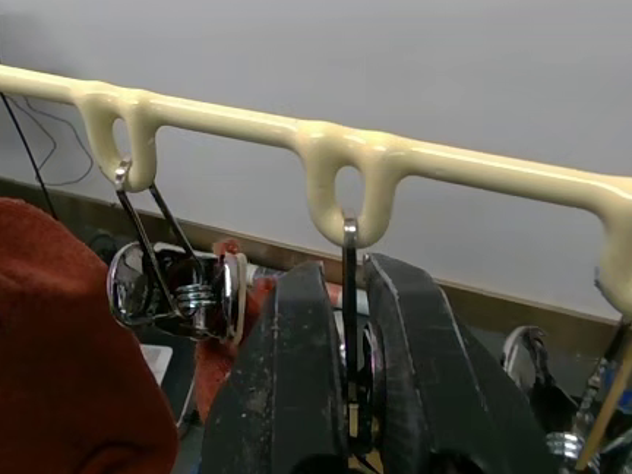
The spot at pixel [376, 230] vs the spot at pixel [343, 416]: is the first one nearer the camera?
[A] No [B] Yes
A
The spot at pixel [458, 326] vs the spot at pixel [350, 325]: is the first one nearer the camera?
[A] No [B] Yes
B
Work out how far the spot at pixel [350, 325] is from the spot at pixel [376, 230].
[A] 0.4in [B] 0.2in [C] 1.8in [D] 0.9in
D
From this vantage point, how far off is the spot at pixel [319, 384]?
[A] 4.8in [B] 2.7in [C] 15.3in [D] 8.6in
B
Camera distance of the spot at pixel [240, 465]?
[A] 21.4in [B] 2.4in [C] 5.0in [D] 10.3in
B
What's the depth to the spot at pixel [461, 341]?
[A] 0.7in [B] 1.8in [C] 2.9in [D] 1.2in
C
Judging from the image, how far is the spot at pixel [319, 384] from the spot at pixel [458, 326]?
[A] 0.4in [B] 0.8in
B
